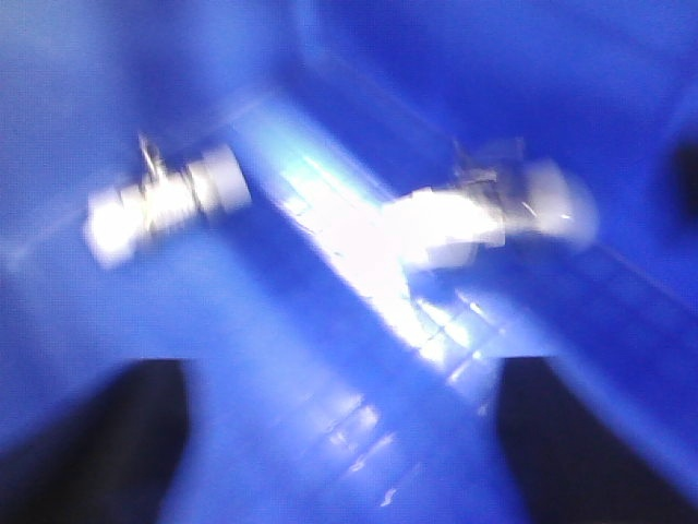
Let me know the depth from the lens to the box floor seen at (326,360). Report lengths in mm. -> It's roughly 287 millimeters from the lens.
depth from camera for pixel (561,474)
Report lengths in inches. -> Around 2.9 inches.
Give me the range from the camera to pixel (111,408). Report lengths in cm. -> I'd say 9.1 centimeters.
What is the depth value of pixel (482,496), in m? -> That's 0.251 meters.
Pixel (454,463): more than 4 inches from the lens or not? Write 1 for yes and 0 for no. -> 1
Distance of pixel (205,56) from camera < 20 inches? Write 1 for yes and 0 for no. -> 1
